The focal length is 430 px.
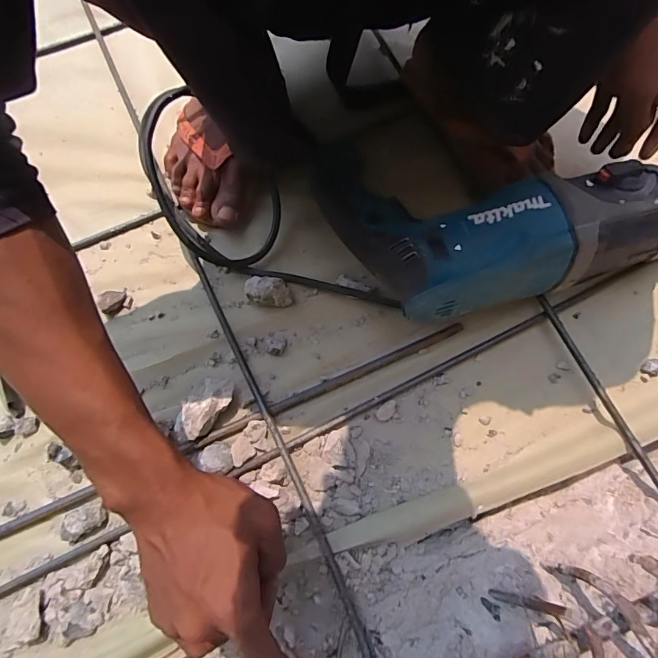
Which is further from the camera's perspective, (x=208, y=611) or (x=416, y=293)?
(x=416, y=293)

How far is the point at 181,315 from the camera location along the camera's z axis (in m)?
0.42

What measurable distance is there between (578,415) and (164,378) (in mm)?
369

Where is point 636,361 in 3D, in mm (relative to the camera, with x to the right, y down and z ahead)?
(279, 29, 392)

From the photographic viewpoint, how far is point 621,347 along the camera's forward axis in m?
0.40

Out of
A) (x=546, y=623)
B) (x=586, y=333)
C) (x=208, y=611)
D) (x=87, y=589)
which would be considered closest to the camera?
(x=208, y=611)

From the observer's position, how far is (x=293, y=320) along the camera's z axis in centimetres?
41.3

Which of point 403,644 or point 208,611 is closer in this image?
point 208,611

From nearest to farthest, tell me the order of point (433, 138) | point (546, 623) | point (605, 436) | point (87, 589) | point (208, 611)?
point (208, 611) → point (546, 623) → point (87, 589) → point (605, 436) → point (433, 138)

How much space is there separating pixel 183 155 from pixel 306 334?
0.23m

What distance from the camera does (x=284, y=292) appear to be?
1.328ft

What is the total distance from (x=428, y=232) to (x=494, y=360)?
0.456ft

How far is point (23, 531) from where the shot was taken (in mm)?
343

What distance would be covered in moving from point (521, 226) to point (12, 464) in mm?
456

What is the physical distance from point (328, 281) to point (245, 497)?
9.07 inches

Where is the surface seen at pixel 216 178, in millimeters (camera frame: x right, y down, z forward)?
(-111, -148, 427)

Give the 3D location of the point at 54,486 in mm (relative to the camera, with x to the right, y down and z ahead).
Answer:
(-227, 130, 358)

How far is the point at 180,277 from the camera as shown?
16.89 inches

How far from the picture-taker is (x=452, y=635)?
28.4 cm

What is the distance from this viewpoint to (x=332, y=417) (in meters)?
0.38

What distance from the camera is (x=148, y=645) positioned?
0.31m

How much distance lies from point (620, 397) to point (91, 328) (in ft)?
1.38

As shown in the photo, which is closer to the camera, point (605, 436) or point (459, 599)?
point (459, 599)
